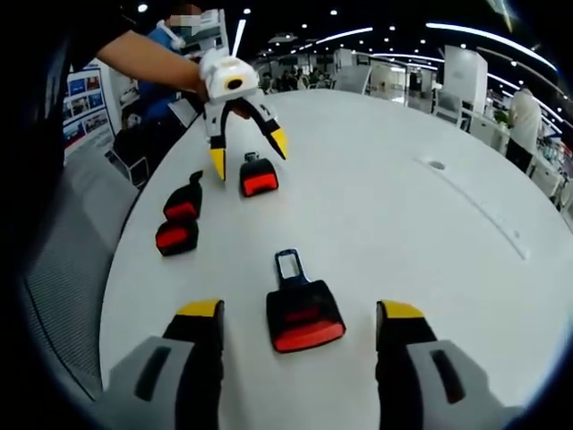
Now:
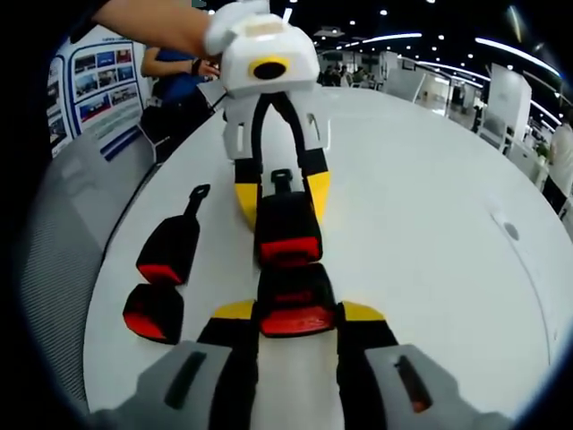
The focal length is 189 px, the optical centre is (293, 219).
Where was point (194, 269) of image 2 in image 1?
[203, 210]
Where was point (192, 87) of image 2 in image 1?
[164, 107]
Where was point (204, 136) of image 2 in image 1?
[185, 145]
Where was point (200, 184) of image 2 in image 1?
[195, 172]
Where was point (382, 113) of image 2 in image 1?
[330, 106]
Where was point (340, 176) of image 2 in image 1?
[291, 150]
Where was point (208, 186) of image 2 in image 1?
[201, 171]
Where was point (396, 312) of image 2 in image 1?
[331, 204]
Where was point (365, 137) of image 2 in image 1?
[312, 126]
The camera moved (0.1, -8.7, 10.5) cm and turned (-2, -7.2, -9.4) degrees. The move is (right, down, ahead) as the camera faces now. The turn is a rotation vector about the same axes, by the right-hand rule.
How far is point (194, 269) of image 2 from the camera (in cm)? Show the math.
In image 1: (203, 210)
Lens distortion: too large to triangulate
Depth: about 15.7 cm
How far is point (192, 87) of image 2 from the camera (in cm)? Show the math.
In image 1: (164, 107)
Lens distortion: too large to triangulate
Depth: about 68.8 cm
